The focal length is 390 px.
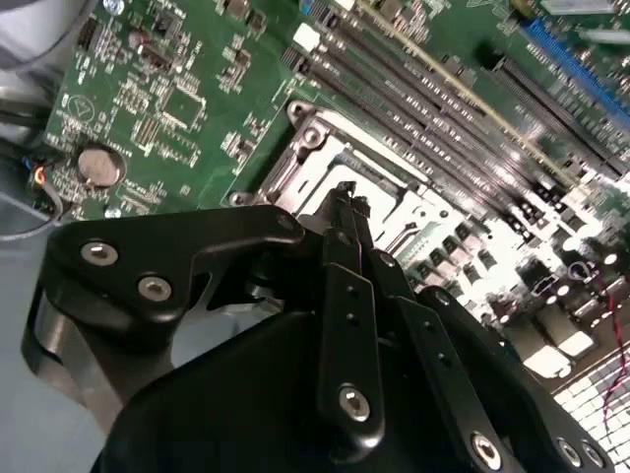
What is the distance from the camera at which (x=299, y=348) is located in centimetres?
7.9

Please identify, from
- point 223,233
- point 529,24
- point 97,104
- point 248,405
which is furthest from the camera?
point 97,104

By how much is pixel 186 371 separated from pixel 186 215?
0.04 m

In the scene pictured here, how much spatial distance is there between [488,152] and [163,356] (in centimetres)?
17.5

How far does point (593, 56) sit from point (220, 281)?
15.8 centimetres

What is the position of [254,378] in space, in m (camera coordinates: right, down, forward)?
(-0.010, 0.025, 0.068)

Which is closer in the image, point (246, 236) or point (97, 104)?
point (246, 236)

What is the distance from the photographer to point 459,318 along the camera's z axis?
0.358 ft

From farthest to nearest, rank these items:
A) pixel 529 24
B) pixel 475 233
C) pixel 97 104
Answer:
pixel 475 233 → pixel 97 104 → pixel 529 24

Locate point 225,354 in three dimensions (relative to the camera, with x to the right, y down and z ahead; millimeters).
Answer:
(-16, 22, 70)

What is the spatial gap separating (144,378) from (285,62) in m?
0.13

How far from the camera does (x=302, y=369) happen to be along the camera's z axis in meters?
0.07

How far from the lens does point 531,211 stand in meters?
0.20

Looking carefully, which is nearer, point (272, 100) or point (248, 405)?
point (248, 405)

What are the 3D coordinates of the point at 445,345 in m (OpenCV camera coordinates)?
(0.030, 0.025, 0.088)

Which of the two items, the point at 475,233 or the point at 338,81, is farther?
the point at 475,233

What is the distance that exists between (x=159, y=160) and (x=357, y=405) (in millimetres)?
170

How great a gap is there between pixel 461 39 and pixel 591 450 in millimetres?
156

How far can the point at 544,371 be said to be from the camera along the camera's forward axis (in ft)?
0.74

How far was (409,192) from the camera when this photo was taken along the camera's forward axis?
0.645ft

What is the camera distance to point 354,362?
7.1 cm

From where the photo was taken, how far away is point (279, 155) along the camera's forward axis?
0.19 metres

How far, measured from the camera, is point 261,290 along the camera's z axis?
10.8cm
